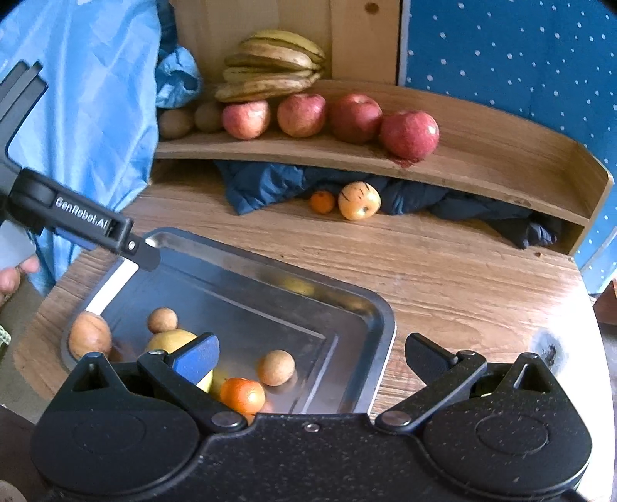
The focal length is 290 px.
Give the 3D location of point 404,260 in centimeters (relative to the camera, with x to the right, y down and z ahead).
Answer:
(9.7, -0.6, 29.3)

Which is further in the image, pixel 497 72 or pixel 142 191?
pixel 142 191

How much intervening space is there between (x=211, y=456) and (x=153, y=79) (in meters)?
0.47

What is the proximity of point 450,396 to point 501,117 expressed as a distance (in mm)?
395

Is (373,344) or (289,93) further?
(289,93)

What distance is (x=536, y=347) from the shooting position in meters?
0.21

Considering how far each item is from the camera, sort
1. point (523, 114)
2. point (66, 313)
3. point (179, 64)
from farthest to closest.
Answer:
point (179, 64)
point (523, 114)
point (66, 313)

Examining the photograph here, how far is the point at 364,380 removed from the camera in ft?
0.66

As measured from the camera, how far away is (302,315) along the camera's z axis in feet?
0.82

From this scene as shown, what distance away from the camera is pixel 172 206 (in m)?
0.38

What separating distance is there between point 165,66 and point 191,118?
0.319ft

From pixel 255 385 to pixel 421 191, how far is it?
0.27 m

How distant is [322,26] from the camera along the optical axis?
0.936 ft

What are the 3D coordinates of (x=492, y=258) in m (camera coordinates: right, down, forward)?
(0.210, -0.010, 0.290)

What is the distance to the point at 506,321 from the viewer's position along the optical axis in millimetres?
234

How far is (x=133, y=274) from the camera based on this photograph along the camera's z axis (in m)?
0.29

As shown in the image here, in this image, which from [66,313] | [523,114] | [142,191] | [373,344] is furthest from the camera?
[142,191]

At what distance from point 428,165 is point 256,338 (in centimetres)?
26.3

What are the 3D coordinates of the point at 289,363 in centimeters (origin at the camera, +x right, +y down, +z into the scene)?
(-1.7, 7.1, 20.4)

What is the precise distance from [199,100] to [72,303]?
341mm

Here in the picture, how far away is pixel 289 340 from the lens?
0.775 feet

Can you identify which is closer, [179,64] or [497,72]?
[497,72]

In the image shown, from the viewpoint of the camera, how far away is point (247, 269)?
28.0 cm
